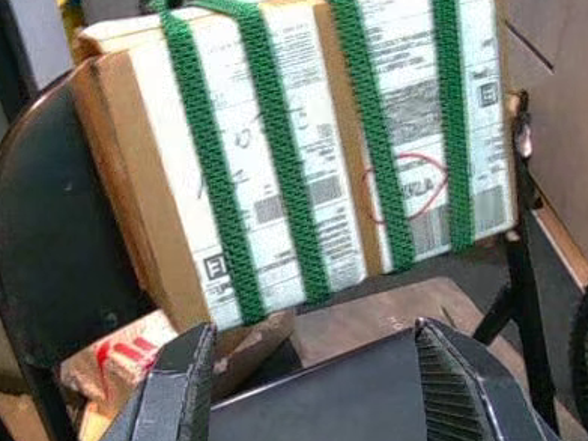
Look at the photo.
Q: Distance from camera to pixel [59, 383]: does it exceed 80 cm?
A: No
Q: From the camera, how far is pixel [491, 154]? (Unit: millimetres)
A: 395 mm
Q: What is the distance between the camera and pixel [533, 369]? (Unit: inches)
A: 22 in
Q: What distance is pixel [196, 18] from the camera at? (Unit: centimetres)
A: 32 cm
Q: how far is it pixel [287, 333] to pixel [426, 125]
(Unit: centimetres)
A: 68 cm
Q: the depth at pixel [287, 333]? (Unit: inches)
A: 39 in
